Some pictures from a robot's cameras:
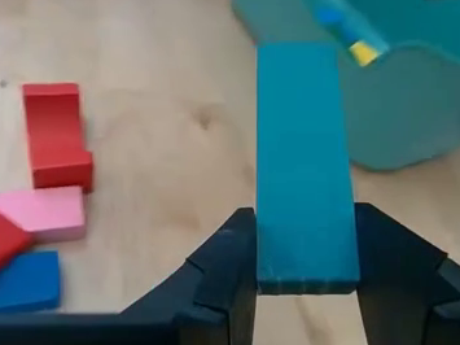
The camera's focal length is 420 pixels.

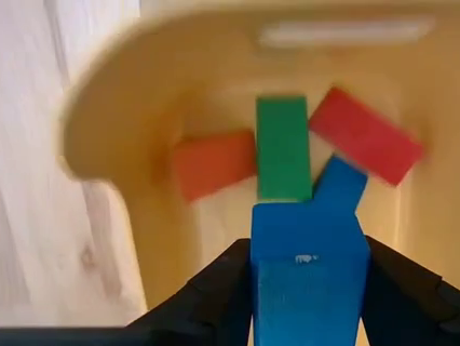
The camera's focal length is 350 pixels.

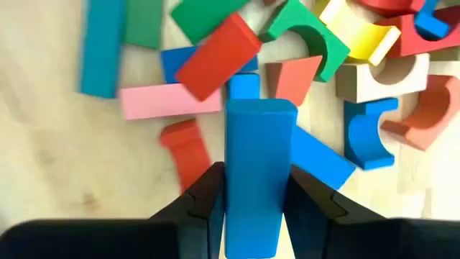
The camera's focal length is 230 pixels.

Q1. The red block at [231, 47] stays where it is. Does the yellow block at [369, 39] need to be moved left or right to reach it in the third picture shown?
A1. left

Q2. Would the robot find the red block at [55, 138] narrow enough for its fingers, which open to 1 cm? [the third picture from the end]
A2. no

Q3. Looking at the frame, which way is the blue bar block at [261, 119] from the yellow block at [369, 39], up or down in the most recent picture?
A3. down

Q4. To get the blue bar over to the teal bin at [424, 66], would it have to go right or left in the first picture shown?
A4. right

